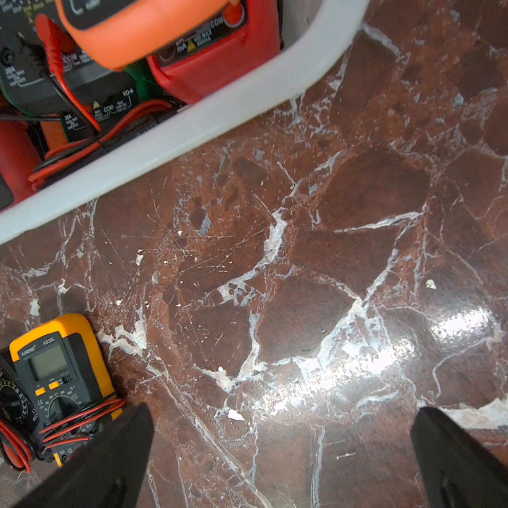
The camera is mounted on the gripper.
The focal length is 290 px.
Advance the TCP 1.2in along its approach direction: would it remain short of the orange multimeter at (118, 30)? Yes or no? yes
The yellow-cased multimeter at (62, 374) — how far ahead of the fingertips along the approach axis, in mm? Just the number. 129
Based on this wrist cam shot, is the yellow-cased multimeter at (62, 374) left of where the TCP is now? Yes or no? yes
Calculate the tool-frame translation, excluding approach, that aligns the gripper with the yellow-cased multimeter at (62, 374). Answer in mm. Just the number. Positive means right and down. -206, 126
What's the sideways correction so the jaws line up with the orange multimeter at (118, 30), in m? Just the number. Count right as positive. -0.062
